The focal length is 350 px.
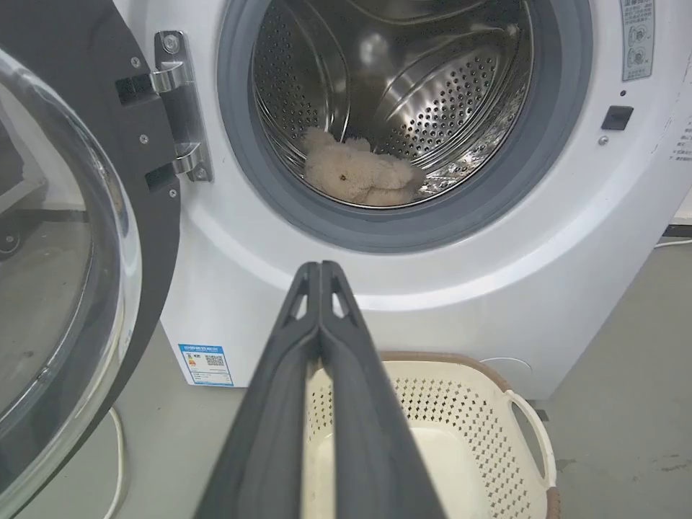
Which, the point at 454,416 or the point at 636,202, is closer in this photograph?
the point at 636,202

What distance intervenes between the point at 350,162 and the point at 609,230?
33.5 centimetres

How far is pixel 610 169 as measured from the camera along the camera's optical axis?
36.0 centimetres

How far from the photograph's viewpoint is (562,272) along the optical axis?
421 millimetres

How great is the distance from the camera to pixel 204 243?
1.332 feet

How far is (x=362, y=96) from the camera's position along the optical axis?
67.8 centimetres

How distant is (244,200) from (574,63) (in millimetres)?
344

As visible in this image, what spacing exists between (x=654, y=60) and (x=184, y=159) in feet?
1.43

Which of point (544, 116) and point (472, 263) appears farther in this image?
point (472, 263)

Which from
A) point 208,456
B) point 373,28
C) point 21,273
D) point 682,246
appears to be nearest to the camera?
point 21,273

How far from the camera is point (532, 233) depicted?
16.15 inches

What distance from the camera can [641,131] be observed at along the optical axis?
33.4 cm

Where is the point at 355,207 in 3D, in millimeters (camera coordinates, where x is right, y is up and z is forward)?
(12, 73, 494)

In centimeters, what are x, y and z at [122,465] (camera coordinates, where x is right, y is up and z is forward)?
(-34.0, -31.4, 51.4)

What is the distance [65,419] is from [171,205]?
0.19m

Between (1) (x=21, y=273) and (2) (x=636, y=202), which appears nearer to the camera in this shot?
(1) (x=21, y=273)

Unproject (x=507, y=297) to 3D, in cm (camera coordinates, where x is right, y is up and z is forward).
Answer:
(20.1, -4.7, 44.7)

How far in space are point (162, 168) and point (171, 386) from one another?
46.6 centimetres

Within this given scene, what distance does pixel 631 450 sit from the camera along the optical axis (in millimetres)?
563

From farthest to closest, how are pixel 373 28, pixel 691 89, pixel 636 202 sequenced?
pixel 373 28 → pixel 636 202 → pixel 691 89

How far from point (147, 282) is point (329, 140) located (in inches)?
14.47

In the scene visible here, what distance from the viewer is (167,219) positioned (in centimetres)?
32.3

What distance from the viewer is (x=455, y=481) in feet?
1.70
